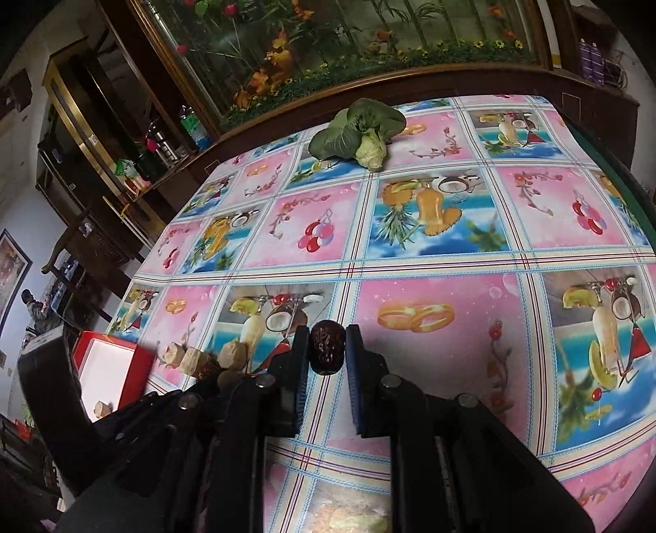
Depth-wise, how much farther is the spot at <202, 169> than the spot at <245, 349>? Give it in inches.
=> 43 inches
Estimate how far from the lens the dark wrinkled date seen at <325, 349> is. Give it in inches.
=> 5 inches
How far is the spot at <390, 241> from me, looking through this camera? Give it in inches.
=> 8 inches
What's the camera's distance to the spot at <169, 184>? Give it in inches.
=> 53 inches
